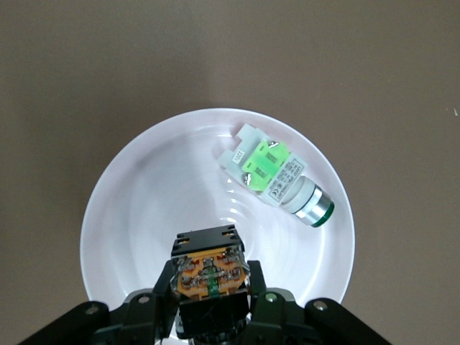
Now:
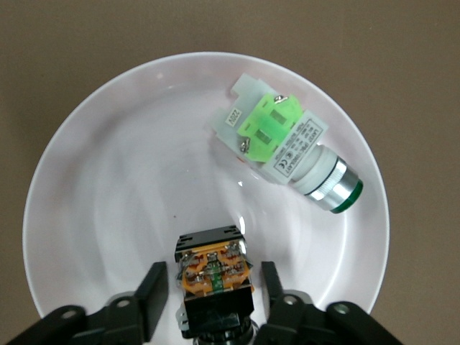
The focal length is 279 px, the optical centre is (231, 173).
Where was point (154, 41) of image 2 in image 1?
[176, 95]
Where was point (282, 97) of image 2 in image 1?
[274, 143]
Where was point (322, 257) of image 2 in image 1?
[305, 261]
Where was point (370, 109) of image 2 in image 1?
[341, 146]
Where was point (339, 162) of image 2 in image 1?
[316, 189]
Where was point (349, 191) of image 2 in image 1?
[324, 211]
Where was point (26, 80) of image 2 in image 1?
[78, 125]
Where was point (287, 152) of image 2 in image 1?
[278, 183]
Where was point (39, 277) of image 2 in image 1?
[90, 279]
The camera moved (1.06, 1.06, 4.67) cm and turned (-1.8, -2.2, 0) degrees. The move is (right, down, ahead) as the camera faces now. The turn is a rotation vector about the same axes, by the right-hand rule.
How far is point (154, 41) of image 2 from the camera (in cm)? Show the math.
In image 1: (176, 95)
Lens distortion: small
Without the rotation = (176, 95) rotated by (1.8, 2.2, 0) degrees = (187, 86)
Disparity in y = 86 - 41 = 45 px
Pixels from centre = 86 - 173 = -87 px
Depth = (focal length * move down - pixels from centre * move ahead) / disparity = (279 * 1.06 - (-87) * 4.67) / 45 = (295.74 - (-406.29)) / 45 = 702.03 / 45 = 15.6 cm
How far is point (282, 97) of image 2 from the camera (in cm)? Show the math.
In image 1: (274, 143)
Lens distortion: small
Without the rotation = (274, 143) rotated by (1.8, 2.2, 0) degrees = (285, 134)
Disparity in y = 134 - 97 = 37 px
Pixels from centre = 134 - 173 = -39 px
Depth = (focal length * move down - pixels from centre * move ahead) / disparity = (279 * 1.06 - (-39) * 4.67) / 37 = (295.74 - (-182.13)) / 37 = 477.87 / 37 = 12.9 cm
